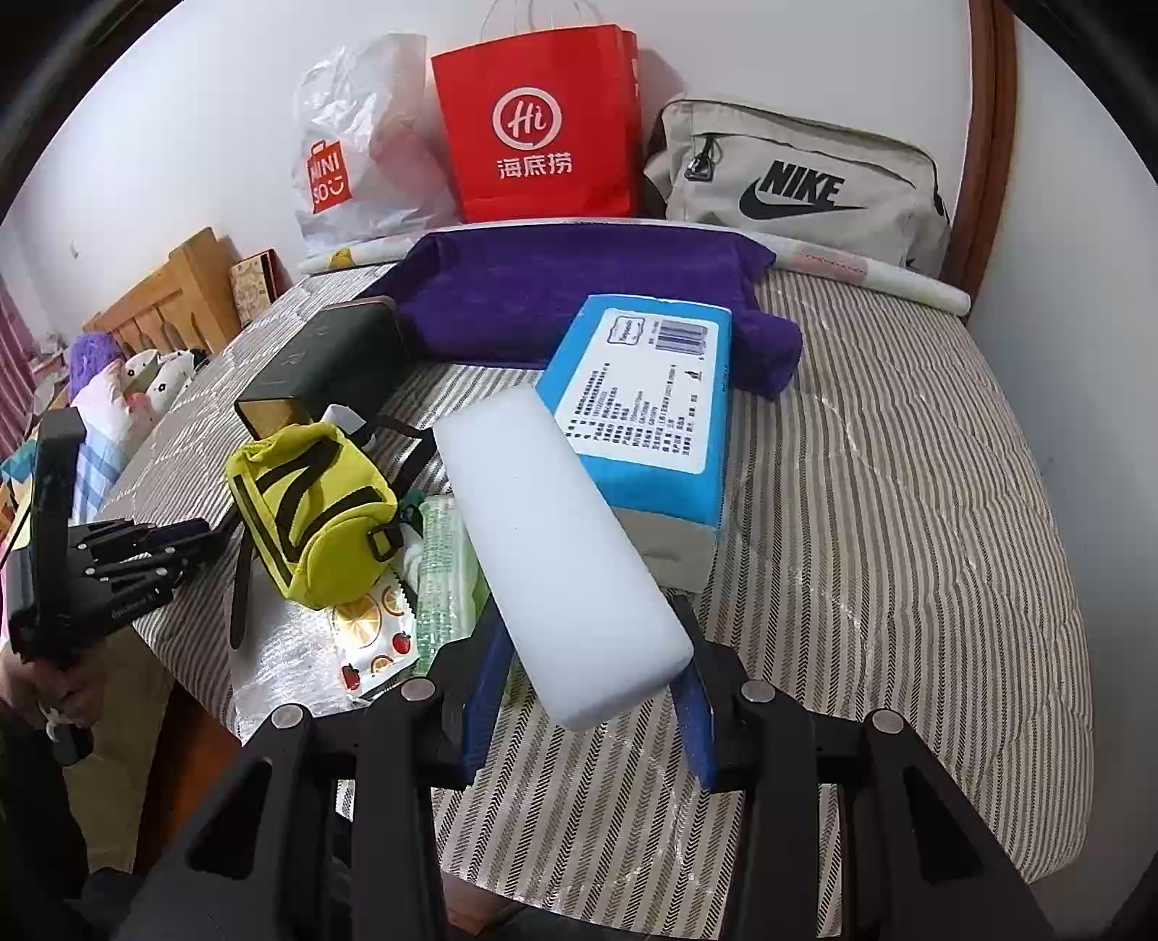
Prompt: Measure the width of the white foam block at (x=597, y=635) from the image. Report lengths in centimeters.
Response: 2.9

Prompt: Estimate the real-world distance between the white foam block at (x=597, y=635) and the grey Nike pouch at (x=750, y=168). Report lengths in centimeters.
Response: 49.7

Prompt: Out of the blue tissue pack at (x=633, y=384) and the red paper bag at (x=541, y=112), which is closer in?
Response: blue tissue pack

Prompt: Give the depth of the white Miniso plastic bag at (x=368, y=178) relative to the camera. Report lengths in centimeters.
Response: 40.8

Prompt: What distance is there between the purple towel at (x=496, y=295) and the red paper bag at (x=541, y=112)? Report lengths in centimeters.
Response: 25.6

